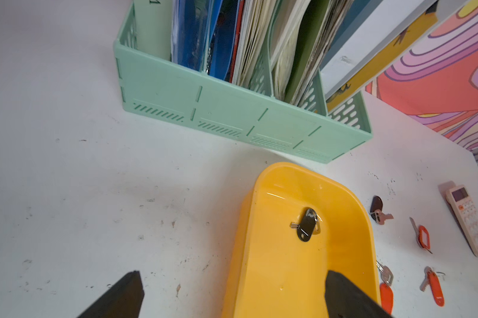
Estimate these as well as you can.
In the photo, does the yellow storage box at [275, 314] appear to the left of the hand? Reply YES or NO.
NO
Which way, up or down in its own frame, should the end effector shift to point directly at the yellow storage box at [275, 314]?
Down
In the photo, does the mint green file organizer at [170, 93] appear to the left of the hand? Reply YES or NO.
YES
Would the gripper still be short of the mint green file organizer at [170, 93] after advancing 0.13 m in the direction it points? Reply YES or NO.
YES
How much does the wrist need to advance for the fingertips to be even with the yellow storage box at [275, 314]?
About 73 mm
